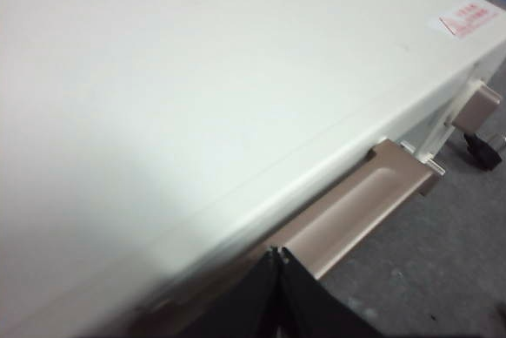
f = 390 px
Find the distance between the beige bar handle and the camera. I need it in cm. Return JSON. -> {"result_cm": 15.7}
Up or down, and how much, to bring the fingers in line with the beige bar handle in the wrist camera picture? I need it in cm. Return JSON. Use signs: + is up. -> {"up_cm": 0.6}
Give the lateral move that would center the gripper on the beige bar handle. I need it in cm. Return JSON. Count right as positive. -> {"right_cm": 3.1}
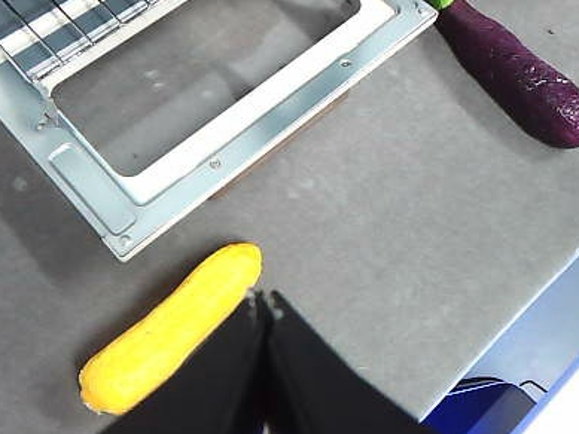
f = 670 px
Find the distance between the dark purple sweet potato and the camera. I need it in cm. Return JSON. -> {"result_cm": 49.0}
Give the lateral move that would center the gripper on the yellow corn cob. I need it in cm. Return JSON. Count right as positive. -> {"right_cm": -5.6}
